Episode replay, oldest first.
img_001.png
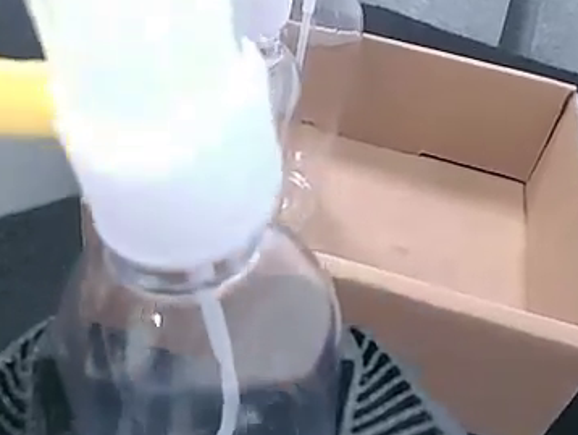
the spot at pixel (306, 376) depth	10.5 cm
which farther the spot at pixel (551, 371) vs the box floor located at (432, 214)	the box floor located at (432, 214)
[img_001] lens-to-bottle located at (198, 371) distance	9.7 cm
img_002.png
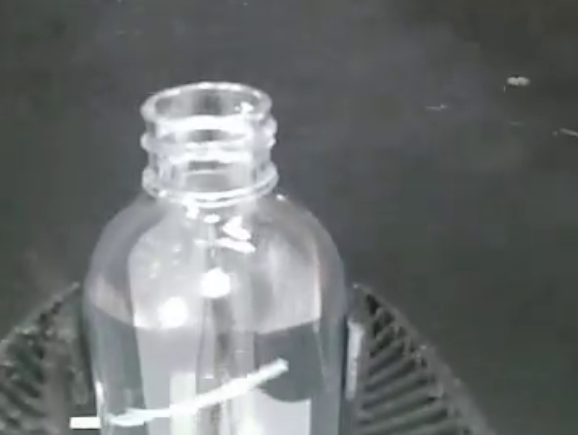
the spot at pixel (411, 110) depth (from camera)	21.1 cm
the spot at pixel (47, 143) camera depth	20.4 cm
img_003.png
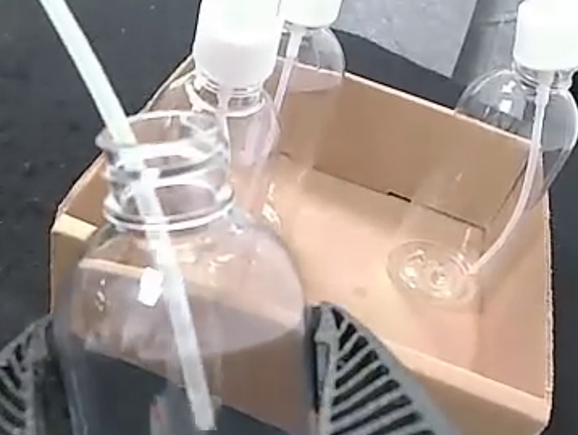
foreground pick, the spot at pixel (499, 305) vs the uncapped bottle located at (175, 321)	the uncapped bottle located at (175, 321)
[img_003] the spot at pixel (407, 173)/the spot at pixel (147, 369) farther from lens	the spot at pixel (407, 173)
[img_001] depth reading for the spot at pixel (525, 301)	28.0 cm
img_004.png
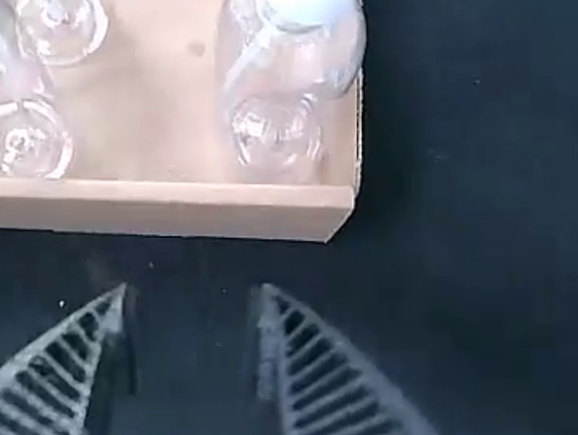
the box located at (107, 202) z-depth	22.7 cm
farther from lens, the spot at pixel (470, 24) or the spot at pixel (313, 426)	the spot at pixel (470, 24)
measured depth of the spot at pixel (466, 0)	30.7 cm
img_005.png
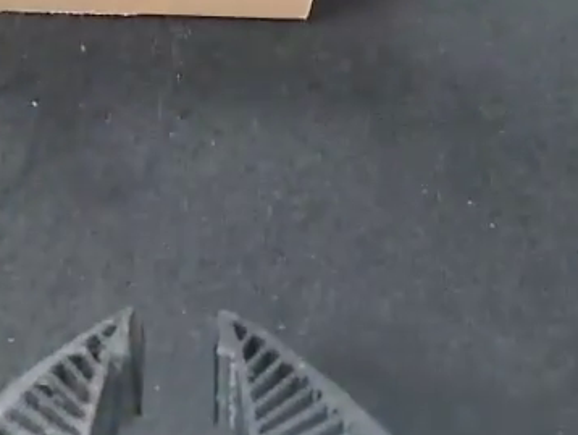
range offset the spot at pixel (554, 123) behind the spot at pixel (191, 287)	3.2 cm
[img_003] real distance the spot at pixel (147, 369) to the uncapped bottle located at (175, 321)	0.9 cm
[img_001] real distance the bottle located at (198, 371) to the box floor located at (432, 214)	22.1 cm
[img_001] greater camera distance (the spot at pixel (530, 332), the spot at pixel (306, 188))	the spot at pixel (306, 188)
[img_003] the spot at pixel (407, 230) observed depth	33.3 cm
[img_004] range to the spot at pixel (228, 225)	25.6 cm
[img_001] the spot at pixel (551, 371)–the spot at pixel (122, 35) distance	18.2 cm
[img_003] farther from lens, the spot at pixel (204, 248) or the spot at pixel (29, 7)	the spot at pixel (29, 7)
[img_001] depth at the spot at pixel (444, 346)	22.0 cm
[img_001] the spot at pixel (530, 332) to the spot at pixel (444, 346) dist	2.4 cm
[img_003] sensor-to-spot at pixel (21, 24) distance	38.0 cm
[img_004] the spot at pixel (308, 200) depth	22.7 cm
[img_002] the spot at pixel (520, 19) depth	20.9 cm
